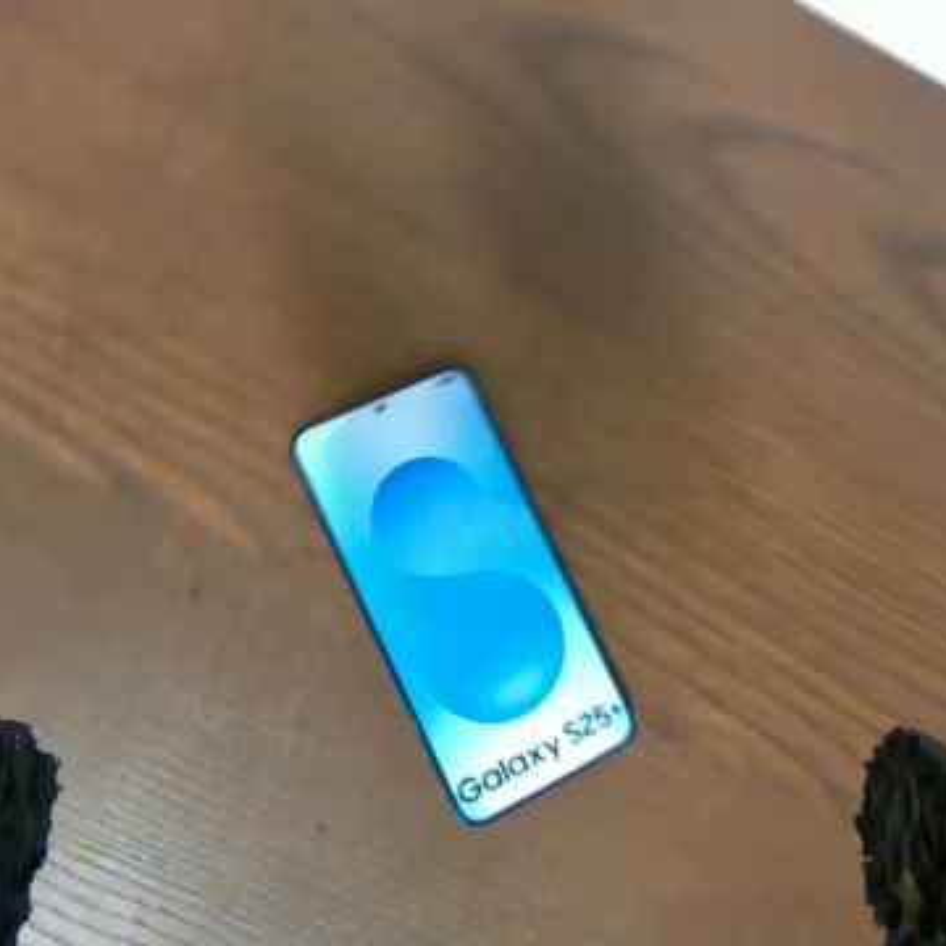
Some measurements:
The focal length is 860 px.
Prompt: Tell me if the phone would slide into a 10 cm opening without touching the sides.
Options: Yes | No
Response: Yes

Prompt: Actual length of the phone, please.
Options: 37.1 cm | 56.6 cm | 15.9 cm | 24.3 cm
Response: 15.9 cm

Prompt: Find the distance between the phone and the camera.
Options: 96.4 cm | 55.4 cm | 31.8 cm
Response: 31.8 cm

